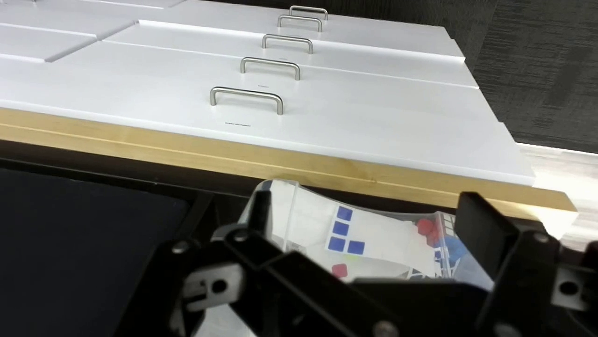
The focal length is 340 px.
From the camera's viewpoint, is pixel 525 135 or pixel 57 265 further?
pixel 525 135

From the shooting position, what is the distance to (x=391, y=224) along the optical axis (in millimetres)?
316

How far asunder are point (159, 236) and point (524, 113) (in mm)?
1325

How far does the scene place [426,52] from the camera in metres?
0.80

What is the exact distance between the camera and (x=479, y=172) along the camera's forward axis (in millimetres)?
425

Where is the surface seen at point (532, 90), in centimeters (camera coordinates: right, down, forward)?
(80.6, -27.5, 119.0)

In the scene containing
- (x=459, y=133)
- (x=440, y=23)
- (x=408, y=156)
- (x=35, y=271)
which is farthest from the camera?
(x=440, y=23)

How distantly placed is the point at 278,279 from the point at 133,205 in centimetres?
36.6

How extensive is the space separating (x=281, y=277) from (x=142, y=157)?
40.5 cm

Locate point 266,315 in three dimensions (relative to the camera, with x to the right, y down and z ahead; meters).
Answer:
(-0.010, 0.042, 0.098)

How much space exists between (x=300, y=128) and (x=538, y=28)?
3.382ft

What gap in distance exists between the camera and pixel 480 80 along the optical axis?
3.938ft

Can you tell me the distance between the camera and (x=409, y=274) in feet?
0.92

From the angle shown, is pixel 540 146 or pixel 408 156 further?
pixel 540 146

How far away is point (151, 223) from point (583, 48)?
4.442 ft

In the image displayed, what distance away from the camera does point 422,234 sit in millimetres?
309

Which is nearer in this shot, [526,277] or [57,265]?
[526,277]

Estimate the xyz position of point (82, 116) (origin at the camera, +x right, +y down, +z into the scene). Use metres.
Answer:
(-0.306, -0.075, 0.482)

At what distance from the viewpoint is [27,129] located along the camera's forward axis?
1.485 feet

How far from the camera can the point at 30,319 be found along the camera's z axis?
0.29 m

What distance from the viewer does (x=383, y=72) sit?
687 millimetres

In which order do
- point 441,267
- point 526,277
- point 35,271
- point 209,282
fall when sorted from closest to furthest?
point 526,277 < point 209,282 < point 441,267 < point 35,271

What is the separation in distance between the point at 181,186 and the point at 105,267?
0.12m
